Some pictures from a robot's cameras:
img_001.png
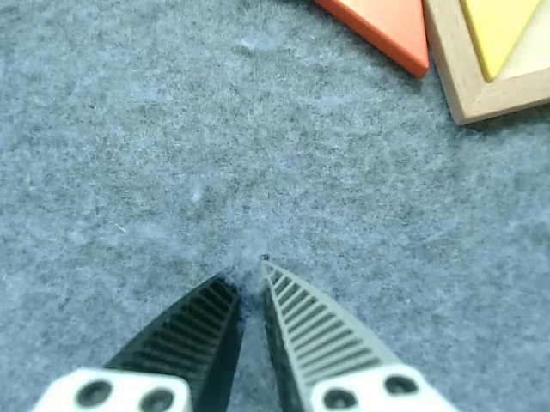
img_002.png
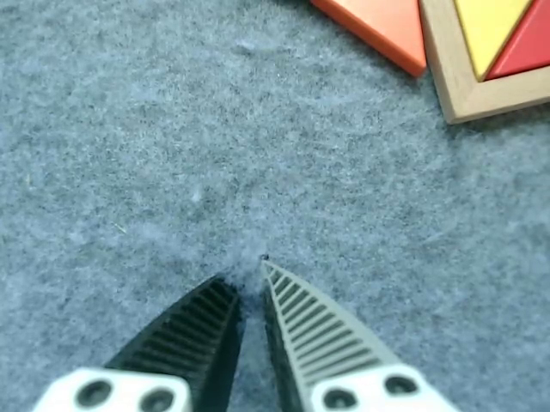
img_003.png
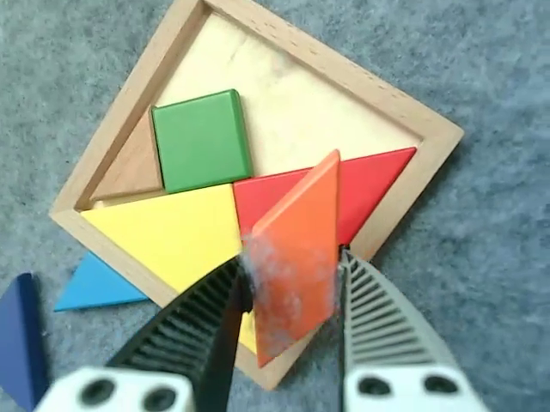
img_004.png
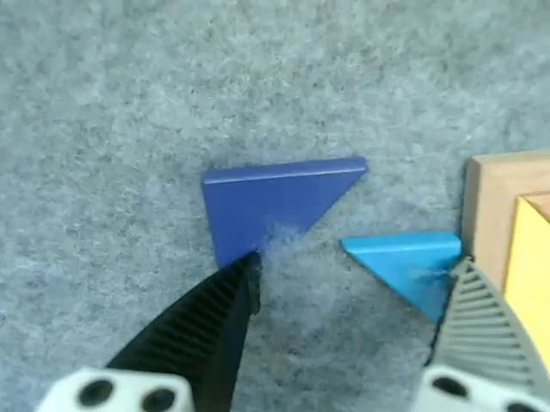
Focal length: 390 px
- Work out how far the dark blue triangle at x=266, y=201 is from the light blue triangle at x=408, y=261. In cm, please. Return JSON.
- {"answer_cm": 5}
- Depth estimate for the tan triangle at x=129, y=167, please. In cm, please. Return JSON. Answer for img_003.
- {"answer_cm": 16}
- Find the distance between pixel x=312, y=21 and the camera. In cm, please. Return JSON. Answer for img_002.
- {"answer_cm": 14}
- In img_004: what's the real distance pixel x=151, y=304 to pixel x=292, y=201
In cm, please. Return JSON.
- {"answer_cm": 6}
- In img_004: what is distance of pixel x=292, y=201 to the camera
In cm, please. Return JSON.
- {"answer_cm": 12}
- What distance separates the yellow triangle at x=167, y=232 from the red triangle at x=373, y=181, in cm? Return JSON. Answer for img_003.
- {"answer_cm": 8}
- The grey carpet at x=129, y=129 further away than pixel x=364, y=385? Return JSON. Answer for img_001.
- {"answer": true}
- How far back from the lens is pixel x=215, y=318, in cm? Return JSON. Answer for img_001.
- {"answer_cm": 10}
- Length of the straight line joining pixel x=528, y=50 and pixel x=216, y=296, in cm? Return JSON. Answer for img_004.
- {"answer_cm": 11}
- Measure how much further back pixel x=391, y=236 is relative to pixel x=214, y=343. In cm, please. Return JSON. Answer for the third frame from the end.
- {"answer_cm": 3}
